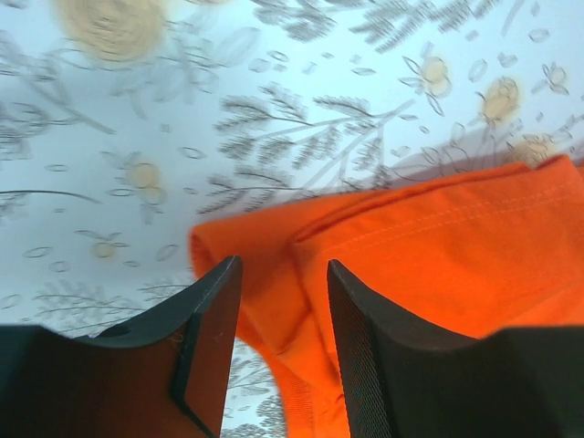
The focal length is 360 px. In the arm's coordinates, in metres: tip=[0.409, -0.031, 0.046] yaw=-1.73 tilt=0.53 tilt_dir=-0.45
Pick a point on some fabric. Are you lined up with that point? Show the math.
Fabric: at (477, 251)
Where the gripper would land: (276, 251)
Gap right in the image ≈ 0.103 m
Gap up in the image ≈ -0.008 m
Image right, in the arm's axes = (cos(yaw), sin(yaw)) = (cos(-1.73), sin(-1.73)) = (-0.159, -0.987)
Image up, in the arm's axes = (-sin(yaw), cos(yaw)) = (0.987, -0.159)
Move = gap right × image right + gap up × image up = 0.103 × (-0.159, -0.987) + (-0.008) × (0.987, -0.159) = (-0.024, -0.100) m
Target = tip + move = (0.409, -0.031) + (-0.024, -0.100) = (0.385, -0.131) m
Length of the move = √((-0.024)² + (-0.100)²) = 0.103 m
Lined up (within 0.02 m)? 0.103 ≥ 0.02, so no
